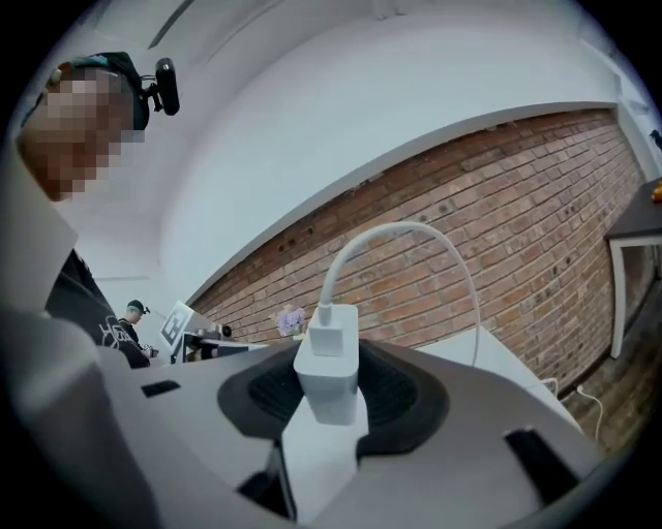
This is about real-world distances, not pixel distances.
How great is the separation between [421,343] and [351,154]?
758 mm

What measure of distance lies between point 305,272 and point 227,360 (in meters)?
0.678

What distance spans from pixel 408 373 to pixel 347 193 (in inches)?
27.25

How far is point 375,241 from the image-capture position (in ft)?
1.979

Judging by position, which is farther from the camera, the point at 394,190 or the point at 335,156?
the point at 394,190

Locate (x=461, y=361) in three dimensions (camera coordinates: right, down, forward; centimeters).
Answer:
(38.0, 28.5, 33.7)

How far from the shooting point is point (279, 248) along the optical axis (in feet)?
2.641

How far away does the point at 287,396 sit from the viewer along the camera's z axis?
76 mm

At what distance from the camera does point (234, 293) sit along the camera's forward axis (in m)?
0.993

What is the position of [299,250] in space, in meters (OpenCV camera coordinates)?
(-0.162, -0.067, 0.753)

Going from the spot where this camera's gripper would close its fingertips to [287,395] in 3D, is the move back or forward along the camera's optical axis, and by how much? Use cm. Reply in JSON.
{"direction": "back", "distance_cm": 3.0}

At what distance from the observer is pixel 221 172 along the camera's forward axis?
2.617 ft

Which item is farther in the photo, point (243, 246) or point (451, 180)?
point (243, 246)

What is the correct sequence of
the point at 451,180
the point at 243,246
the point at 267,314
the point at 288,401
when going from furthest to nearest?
1. the point at 267,314
2. the point at 243,246
3. the point at 451,180
4. the point at 288,401

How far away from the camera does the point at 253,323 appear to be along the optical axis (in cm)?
91.1

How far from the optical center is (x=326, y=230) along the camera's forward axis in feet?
2.272

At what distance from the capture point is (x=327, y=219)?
689 mm

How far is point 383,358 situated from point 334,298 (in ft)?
1.989

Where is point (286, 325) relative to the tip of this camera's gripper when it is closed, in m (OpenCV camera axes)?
(-0.177, 0.191, 0.474)

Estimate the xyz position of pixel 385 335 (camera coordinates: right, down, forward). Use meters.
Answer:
(0.214, 0.289, 0.586)

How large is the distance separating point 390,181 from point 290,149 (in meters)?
0.456

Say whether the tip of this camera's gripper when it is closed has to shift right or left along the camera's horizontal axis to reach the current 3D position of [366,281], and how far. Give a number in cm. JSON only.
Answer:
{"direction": "right", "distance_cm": 14.5}

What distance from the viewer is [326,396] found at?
0.086 metres

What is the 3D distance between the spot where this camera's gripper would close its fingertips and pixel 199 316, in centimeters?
19.9

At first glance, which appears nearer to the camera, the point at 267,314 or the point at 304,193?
the point at 304,193

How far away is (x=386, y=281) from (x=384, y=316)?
0.465 ft

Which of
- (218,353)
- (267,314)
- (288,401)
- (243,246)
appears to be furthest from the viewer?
(267,314)
